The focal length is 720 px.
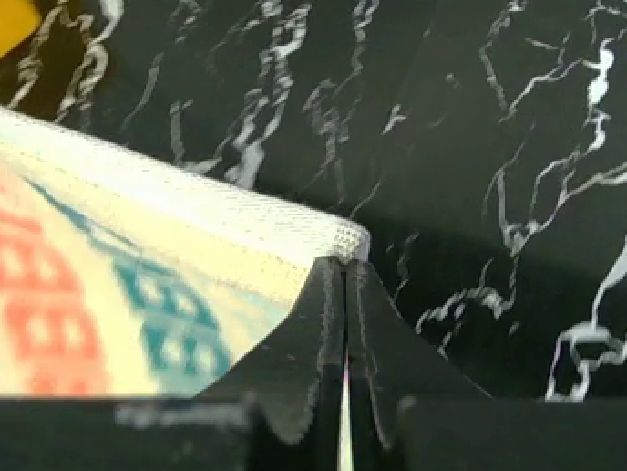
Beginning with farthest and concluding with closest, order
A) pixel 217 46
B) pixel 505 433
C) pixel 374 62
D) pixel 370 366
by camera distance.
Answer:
1. pixel 217 46
2. pixel 374 62
3. pixel 370 366
4. pixel 505 433

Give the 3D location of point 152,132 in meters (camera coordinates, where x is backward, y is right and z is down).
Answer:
(-0.419, -0.094, -0.060)

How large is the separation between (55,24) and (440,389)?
0.461 meters

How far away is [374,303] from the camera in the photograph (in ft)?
0.390

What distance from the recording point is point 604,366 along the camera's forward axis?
29.7cm

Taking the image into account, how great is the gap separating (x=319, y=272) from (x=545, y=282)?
205mm

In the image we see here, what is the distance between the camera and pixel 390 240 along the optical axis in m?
0.348

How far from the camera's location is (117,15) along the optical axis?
45.6cm

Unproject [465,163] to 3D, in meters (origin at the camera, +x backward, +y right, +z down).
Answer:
(-0.344, 0.074, -0.035)

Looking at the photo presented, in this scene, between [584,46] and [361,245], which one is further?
[584,46]

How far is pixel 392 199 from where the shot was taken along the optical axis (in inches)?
13.88

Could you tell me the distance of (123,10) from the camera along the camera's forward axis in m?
0.456

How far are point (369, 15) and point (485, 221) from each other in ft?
0.450

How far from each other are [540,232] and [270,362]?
0.831 feet

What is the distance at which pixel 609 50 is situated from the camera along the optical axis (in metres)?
0.332

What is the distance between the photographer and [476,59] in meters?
0.357

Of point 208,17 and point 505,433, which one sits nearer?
point 505,433

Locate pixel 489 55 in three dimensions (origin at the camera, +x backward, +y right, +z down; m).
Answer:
(-0.355, 0.090, -0.092)

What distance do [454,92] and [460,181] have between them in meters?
0.049

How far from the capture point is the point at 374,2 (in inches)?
15.30

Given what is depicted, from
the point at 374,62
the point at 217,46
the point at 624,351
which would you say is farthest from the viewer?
the point at 217,46

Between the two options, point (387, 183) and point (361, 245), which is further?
point (387, 183)
